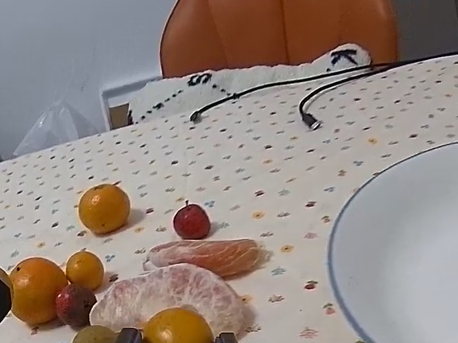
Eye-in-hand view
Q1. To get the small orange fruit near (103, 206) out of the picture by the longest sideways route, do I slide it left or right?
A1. Right

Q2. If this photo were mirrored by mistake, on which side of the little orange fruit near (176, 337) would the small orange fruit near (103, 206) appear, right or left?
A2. Right

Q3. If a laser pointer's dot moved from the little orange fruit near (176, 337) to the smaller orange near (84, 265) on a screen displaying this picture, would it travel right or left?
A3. Left

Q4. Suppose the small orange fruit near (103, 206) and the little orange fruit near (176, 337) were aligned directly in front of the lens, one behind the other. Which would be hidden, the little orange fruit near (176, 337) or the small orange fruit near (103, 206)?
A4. The small orange fruit

